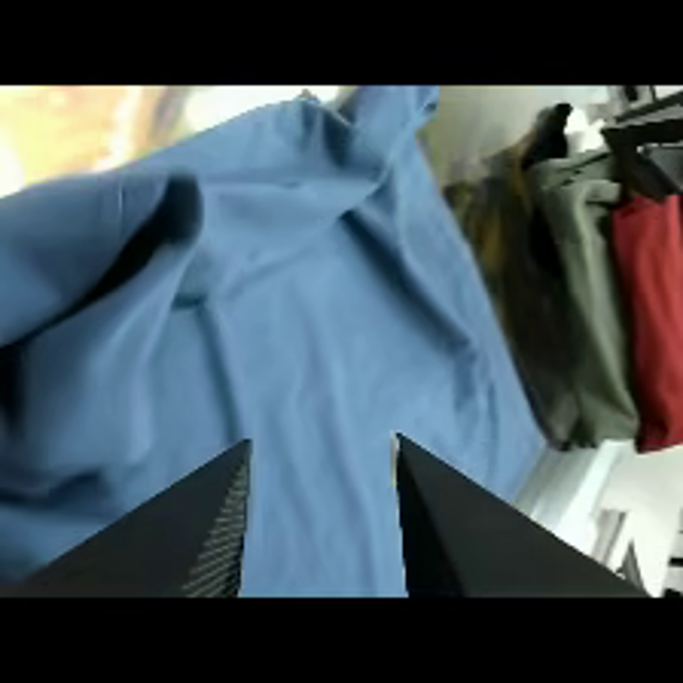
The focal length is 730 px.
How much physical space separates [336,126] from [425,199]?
4.85 inches

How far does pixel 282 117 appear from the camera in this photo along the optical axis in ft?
1.442

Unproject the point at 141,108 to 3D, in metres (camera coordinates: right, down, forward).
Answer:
(-0.088, -0.123, 0.366)

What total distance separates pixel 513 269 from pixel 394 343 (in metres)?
0.221

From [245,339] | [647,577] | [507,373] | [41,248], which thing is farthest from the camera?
[647,577]

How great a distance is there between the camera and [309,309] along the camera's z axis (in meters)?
0.457

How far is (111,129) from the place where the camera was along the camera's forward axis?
0.351 meters

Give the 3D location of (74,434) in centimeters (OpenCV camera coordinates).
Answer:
(-10.1, 3.4, 30.4)

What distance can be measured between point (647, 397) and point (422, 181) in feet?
1.309

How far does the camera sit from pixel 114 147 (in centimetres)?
35.1

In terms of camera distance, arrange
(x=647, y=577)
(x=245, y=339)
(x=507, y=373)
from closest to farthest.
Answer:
(x=245, y=339)
(x=507, y=373)
(x=647, y=577)

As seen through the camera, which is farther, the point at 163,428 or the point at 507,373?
the point at 507,373

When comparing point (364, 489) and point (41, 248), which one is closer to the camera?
point (41, 248)

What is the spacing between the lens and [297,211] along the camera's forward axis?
1.416ft

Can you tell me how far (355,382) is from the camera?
48.8cm

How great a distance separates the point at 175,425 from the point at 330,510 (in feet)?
0.449

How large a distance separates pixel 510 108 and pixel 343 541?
1.522 feet

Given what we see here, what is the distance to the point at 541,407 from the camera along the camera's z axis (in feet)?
2.398

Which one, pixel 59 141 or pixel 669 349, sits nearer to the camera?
pixel 59 141

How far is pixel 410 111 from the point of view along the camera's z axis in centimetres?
53.0

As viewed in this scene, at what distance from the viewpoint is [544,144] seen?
761 mm

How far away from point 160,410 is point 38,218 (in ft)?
0.363

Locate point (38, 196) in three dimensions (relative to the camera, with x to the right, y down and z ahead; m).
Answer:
(-0.116, -0.065, 0.303)
